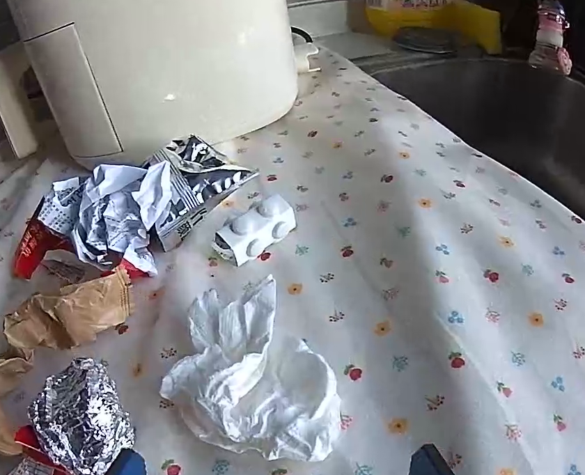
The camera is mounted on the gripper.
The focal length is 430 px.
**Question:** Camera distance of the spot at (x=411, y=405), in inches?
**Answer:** Roughly 6.4 in.

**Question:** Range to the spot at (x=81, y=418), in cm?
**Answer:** Roughly 13.6 cm.

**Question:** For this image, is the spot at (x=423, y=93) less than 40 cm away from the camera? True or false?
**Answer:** False.

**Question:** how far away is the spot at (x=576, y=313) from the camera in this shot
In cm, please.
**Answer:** Roughly 18.0 cm.

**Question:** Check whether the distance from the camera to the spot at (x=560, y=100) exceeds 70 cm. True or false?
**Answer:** False.

